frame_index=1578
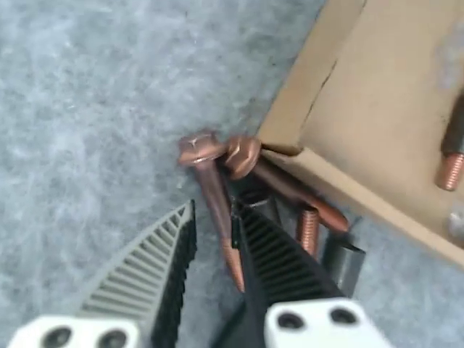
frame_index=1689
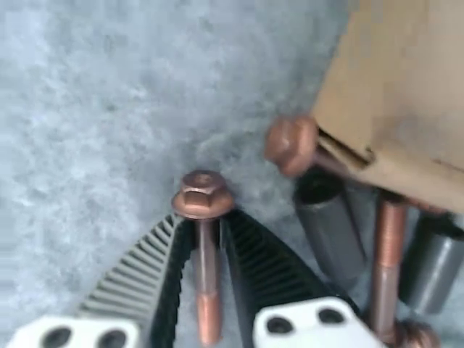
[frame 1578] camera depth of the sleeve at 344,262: 147 millimetres
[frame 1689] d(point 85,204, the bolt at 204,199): 43 millimetres
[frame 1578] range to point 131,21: 121 millimetres
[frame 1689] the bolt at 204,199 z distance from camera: 105 millimetres
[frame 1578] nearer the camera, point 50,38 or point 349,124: point 50,38
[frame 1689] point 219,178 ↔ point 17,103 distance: 67 millimetres
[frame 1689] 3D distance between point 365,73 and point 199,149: 54 millimetres
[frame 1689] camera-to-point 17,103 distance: 101 millimetres
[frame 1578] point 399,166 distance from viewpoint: 161 millimetres
